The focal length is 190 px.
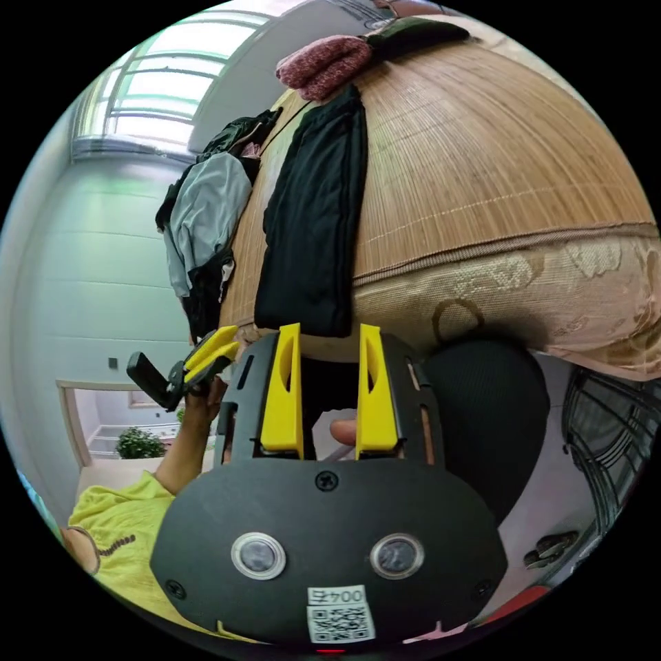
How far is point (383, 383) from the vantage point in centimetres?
8.0

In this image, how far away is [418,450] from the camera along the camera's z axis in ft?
0.186

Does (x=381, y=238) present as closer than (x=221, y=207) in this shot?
Yes

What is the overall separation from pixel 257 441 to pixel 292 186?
376 millimetres

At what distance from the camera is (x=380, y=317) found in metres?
0.183

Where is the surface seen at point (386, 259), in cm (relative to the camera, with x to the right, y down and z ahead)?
(5.0, -7.0, 16.5)

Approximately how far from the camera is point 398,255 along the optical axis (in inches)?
6.15

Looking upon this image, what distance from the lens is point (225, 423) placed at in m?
0.064

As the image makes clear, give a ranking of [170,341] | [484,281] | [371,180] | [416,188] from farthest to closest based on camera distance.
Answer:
[170,341]
[371,180]
[416,188]
[484,281]

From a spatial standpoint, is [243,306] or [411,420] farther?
[243,306]

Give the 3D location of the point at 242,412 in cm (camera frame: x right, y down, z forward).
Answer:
(-3.6, 3.0, 6.8)

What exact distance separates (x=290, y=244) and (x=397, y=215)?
16.4cm

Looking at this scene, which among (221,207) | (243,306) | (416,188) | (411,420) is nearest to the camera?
(411,420)

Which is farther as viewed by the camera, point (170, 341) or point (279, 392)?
point (170, 341)

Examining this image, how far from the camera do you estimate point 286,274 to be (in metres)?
0.257

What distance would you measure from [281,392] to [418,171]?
224 millimetres

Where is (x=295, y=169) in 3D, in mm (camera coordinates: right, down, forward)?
(-70, -316, 283)

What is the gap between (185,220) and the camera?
578 millimetres

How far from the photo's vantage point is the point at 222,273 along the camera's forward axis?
21.36 inches

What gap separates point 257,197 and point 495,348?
65.6 cm

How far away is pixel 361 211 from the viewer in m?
0.189

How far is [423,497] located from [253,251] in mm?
504

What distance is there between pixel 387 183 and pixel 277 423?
9.27 inches
